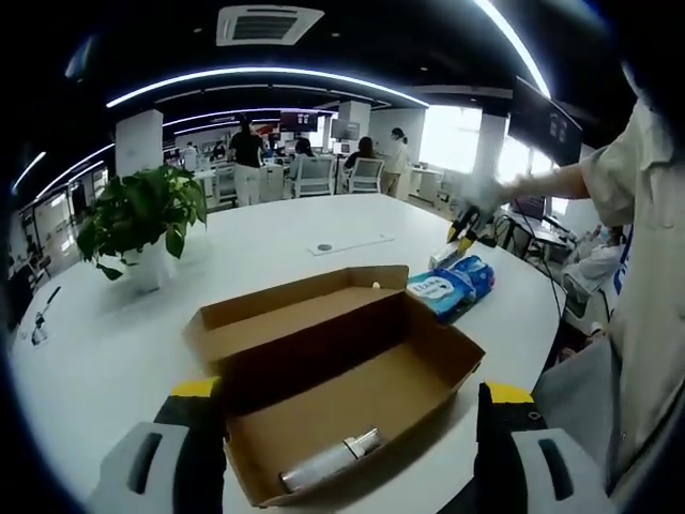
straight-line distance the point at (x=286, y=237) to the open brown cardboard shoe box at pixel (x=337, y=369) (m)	0.486
